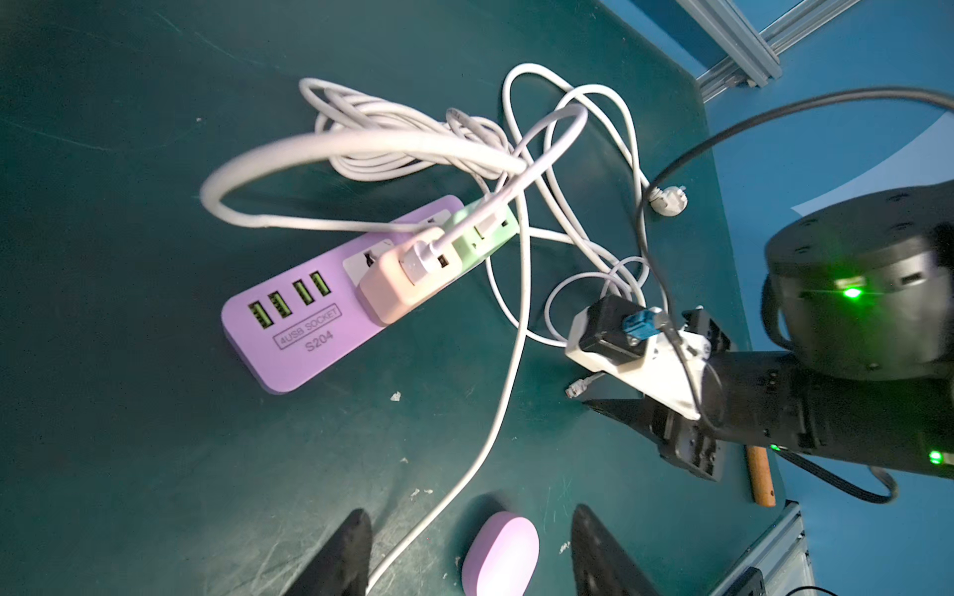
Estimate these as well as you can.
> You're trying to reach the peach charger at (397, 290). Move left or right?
left
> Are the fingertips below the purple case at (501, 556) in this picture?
no
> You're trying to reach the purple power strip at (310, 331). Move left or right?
left
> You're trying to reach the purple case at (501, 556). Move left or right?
right
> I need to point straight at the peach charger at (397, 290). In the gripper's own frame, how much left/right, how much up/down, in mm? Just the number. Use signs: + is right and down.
[-33, -33]
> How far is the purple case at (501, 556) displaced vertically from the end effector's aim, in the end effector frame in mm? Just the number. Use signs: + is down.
135
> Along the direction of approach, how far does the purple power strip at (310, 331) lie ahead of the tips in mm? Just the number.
84
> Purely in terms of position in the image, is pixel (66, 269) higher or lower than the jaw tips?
higher
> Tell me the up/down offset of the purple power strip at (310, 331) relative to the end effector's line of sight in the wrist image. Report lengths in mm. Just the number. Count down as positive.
-10
